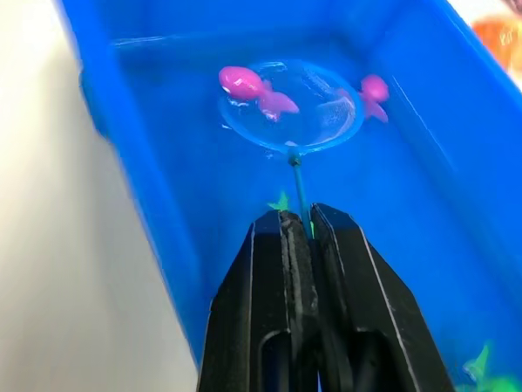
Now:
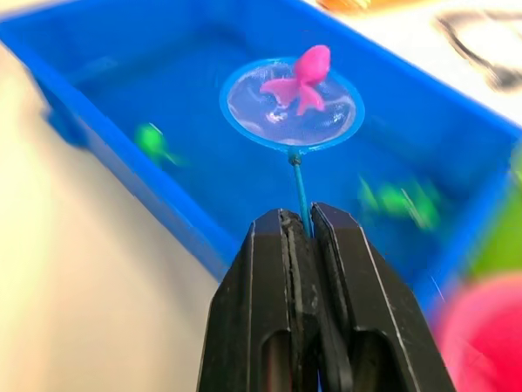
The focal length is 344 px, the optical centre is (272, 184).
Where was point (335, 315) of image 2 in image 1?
on the gripper
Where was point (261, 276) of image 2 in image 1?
on the gripper
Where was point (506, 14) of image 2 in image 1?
out of view
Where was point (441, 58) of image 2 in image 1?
out of view
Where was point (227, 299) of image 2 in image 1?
on the gripper
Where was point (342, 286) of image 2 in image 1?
on the gripper
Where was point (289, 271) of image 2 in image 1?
on the gripper
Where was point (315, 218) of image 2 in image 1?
on the gripper
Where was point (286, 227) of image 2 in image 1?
on the gripper
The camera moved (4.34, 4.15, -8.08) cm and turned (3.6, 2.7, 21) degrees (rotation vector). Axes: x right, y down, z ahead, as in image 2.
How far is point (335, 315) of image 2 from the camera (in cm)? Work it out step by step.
Match in image 1: it moves with the camera, so can't triangulate
Estimated depth ~ 6.0 cm
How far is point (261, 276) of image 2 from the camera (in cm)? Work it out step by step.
Match in image 1: it moves with the camera, so can't triangulate
Estimated depth ~ 6.2 cm
